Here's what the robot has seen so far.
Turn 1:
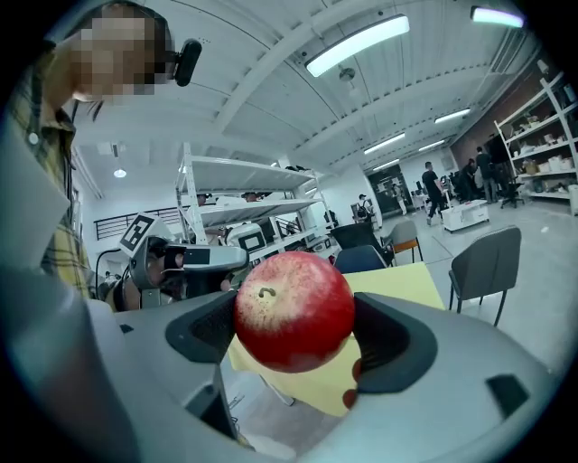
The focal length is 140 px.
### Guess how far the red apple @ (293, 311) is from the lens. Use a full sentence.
Along the camera's viewing axis, the red apple @ (293, 311) is 0.2 ft out.

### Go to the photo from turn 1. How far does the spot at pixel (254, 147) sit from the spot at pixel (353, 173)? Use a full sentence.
The distance of the spot at pixel (353, 173) from the spot at pixel (254, 147) is about 14.9 ft.

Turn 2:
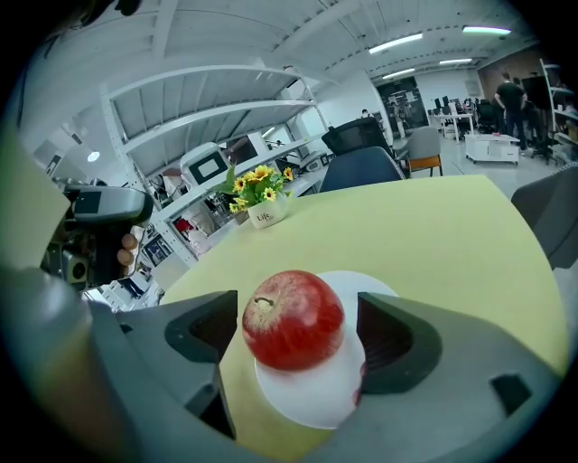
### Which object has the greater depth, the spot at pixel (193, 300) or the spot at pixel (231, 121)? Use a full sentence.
Of the spot at pixel (193, 300) and the spot at pixel (231, 121), the camera is farther from the spot at pixel (231, 121).

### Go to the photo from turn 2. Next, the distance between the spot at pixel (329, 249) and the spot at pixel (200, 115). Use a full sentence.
Taking depth into account, the spot at pixel (329, 249) and the spot at pixel (200, 115) are 3.4 ft apart.

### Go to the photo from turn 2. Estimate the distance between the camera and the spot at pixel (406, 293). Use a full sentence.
The spot at pixel (406, 293) sits 0.4 ft from the camera.

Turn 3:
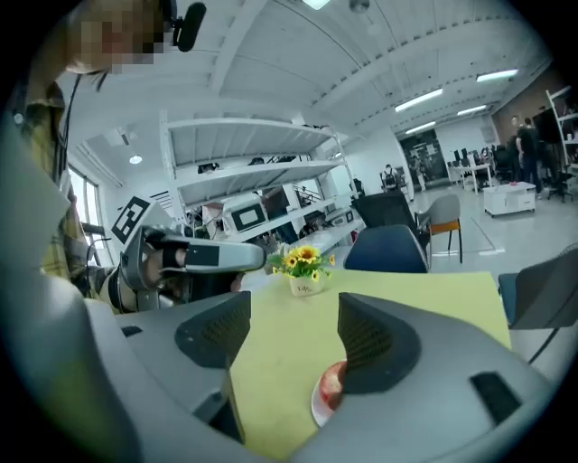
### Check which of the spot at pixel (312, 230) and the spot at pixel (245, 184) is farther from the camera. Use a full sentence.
From the camera's viewpoint, the farther of the spot at pixel (312, 230) and the spot at pixel (245, 184) is the spot at pixel (312, 230).

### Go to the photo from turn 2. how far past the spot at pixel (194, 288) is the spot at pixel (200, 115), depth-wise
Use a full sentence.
The depth offset of the spot at pixel (200, 115) relative to the spot at pixel (194, 288) is 0.9 ft.

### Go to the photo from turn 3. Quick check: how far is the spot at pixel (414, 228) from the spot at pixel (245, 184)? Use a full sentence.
A straight line from the spot at pixel (414, 228) to the spot at pixel (245, 184) would be 4.9 ft long.

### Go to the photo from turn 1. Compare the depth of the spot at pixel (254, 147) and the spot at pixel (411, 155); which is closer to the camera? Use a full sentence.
Of the spot at pixel (254, 147) and the spot at pixel (411, 155), the one in front from the camera's view is the spot at pixel (254, 147).

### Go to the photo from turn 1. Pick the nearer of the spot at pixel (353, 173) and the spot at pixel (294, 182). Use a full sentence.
When the spot at pixel (353, 173) and the spot at pixel (294, 182) are compared by distance to the camera, the closer is the spot at pixel (294, 182).

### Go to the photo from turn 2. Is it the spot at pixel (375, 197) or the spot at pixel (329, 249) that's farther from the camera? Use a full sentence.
Out of the spot at pixel (375, 197) and the spot at pixel (329, 249), the one further from the camera is the spot at pixel (375, 197).

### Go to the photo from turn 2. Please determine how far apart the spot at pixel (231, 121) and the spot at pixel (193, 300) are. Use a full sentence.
Between the spot at pixel (231, 121) and the spot at pixel (193, 300), the distance is 4.6 ft.

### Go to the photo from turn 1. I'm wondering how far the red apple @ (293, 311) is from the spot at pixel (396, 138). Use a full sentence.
The distance of the spot at pixel (396, 138) from the red apple @ (293, 311) is about 14.3 ft.

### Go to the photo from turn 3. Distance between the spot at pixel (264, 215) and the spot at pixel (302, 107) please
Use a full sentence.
A straight line from the spot at pixel (264, 215) to the spot at pixel (302, 107) would be 8.3 ft long.

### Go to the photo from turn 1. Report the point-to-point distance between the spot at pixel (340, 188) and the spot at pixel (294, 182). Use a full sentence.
The straight-line distance between the spot at pixel (340, 188) and the spot at pixel (294, 182) is 13.4 ft.

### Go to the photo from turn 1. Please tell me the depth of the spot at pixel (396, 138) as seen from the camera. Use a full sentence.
The depth at the spot at pixel (396, 138) is 8.6 ft.

